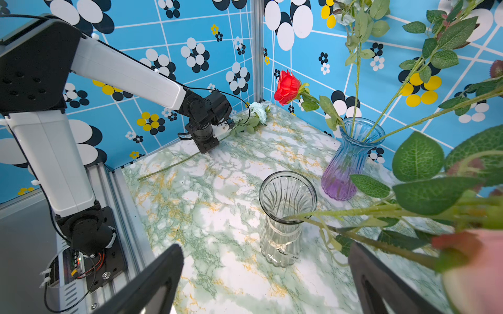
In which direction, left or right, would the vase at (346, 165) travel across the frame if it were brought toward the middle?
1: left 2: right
1: left
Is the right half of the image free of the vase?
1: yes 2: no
2: no
